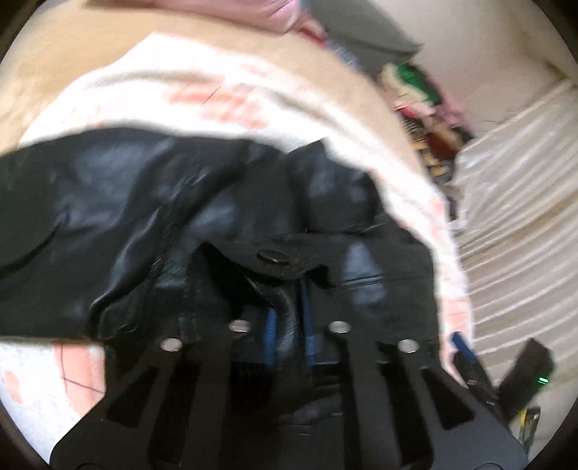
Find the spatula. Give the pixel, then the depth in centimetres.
The camera can't see the spatula from here.
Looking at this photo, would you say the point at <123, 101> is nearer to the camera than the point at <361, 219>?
Yes
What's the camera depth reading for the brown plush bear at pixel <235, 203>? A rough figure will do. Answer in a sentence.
No brown plush bear in view, so I can't say.
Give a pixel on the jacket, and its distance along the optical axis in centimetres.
<180, 217>, 15 centimetres
